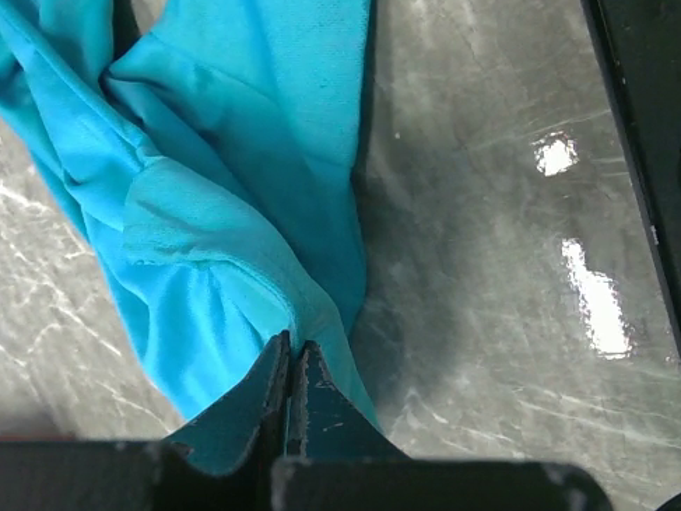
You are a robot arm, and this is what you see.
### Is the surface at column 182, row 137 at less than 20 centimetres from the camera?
No

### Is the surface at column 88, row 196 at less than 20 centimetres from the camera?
No

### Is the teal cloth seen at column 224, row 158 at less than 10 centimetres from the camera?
No

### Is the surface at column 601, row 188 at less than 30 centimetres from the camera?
Yes

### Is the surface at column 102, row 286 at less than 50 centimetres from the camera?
Yes

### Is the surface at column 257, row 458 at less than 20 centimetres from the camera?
Yes

